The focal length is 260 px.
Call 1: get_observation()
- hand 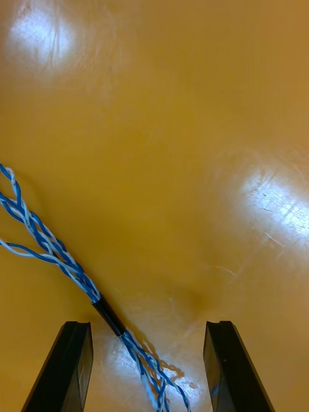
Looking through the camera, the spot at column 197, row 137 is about 0.096 m away.
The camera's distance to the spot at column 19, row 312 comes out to 0.109 m.
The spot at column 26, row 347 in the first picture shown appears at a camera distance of 0.114 m.
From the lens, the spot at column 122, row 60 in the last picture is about 0.088 m away.
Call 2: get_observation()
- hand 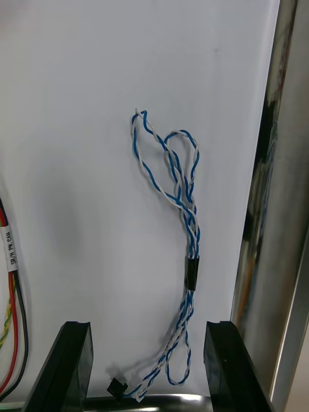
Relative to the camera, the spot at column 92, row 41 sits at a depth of 0.103 m.
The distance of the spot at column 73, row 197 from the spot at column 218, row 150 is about 0.073 m.
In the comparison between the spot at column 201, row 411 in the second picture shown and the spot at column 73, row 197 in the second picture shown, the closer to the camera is the spot at column 73, row 197 in the second picture shown.
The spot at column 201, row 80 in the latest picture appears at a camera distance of 0.111 m.
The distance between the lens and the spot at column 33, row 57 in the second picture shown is 0.102 m.
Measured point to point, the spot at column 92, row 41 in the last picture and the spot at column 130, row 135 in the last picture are 0.041 m apart.
